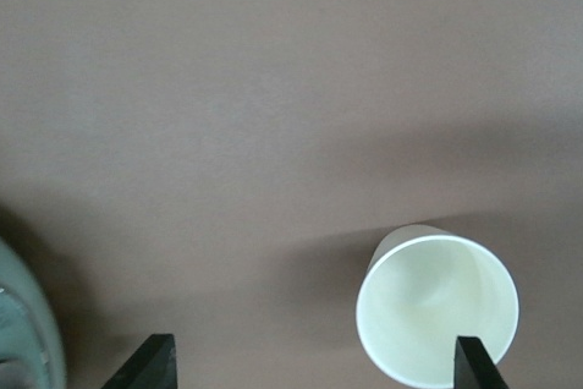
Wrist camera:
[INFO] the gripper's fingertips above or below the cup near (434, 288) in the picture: below
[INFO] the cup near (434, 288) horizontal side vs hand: right
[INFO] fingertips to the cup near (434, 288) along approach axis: 141 mm
